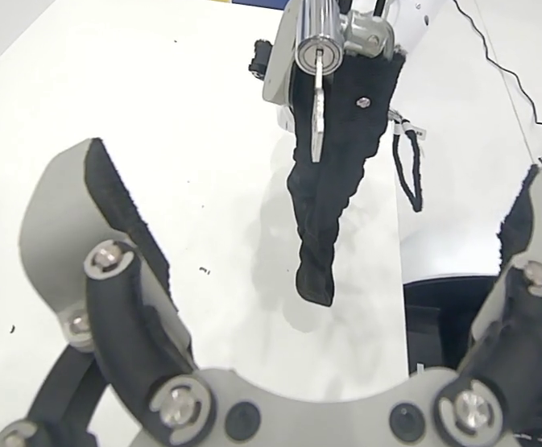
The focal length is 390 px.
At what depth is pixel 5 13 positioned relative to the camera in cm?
161.9

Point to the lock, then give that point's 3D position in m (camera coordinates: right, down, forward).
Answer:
(318, 35), at (0.017, -0.071, 0.137)

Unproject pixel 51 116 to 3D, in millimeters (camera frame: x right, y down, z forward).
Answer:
(-293, -142, 533)

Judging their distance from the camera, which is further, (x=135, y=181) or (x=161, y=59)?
(x=161, y=59)

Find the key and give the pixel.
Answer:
[318, 114]

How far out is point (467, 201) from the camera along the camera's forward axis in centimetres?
119.4

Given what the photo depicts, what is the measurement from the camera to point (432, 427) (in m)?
0.062

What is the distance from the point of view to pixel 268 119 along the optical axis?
53.3cm

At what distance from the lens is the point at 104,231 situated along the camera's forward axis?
0.093 meters

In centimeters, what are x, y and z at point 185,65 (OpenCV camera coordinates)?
(-13.5, -24.3, 58.8)

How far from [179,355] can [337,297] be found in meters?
0.343

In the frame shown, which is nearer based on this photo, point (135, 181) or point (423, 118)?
point (135, 181)

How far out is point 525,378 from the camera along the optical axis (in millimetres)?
67

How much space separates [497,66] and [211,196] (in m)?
1.662

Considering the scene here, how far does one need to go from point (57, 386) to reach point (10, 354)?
1.196 feet

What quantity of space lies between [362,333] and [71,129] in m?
0.438

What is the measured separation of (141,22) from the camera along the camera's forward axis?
0.644 metres

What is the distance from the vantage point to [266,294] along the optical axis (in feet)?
1.354

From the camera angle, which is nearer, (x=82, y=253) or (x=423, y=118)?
(x=82, y=253)
